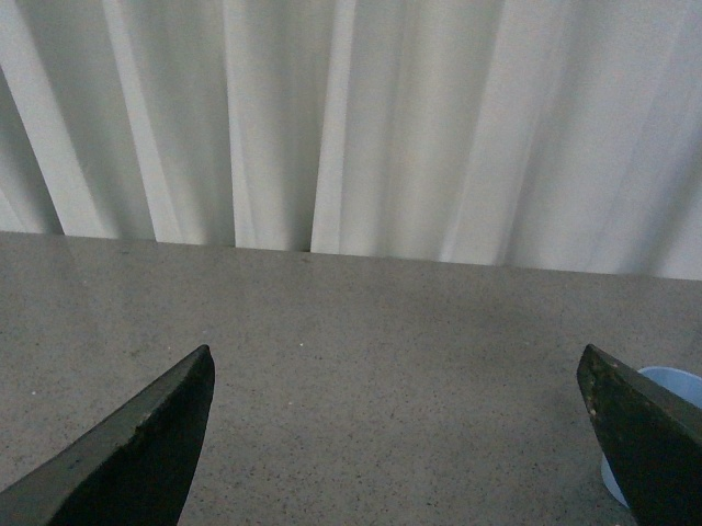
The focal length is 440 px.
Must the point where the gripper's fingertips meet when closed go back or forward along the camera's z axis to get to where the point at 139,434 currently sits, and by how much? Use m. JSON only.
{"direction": "back", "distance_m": 0.031}

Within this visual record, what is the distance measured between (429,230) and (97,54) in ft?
1.67

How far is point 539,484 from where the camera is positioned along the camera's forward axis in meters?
0.36

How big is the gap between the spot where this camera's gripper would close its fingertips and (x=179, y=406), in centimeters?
4.6

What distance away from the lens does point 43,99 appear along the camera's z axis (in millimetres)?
572

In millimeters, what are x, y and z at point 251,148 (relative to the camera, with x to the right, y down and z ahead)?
(-132, -162, 586)

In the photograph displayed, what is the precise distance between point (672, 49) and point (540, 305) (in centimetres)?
32.4

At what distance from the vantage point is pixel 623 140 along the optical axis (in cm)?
54.0

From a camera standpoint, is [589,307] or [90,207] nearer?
[589,307]

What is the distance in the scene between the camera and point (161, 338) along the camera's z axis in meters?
0.51

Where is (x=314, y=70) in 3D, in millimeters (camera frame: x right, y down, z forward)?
(-47, -258, 565)

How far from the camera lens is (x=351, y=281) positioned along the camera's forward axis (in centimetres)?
61.9

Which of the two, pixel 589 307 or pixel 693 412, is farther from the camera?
pixel 589 307

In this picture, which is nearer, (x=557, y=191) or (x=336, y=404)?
(x=336, y=404)

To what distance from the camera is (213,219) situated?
0.70 meters

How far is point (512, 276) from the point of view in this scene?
637 mm

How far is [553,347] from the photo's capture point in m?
0.50

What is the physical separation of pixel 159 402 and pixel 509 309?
1.795 ft

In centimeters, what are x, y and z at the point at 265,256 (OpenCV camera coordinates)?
(-13.0, -1.9, 67.2)

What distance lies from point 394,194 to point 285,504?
426mm

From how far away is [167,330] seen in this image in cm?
51.6

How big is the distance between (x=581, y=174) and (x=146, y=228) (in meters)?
0.66

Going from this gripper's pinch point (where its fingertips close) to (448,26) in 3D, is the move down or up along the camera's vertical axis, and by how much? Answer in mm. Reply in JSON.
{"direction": "up", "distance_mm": 303}

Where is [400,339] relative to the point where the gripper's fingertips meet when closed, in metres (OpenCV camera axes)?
(0.050, 0.060, 0.410)

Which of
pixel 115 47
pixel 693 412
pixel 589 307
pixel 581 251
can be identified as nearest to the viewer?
pixel 693 412

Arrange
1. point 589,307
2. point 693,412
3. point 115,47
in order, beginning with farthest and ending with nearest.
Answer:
1. point 589,307
2. point 115,47
3. point 693,412

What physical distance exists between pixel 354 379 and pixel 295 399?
2.54 inches
